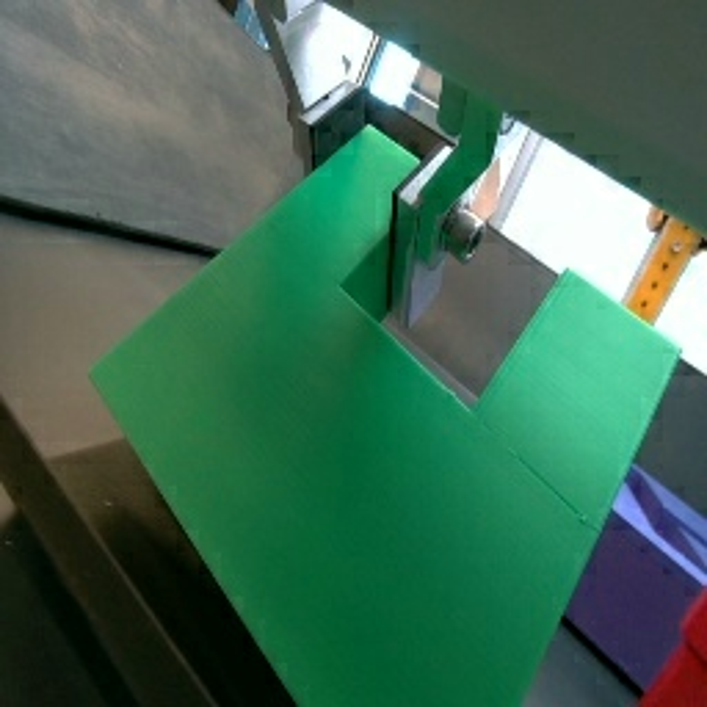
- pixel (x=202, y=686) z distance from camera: 92 mm.
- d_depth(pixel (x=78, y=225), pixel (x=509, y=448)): 161 mm.
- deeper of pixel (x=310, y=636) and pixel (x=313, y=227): Pixel (x=313, y=227).
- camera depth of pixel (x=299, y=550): 86 mm.
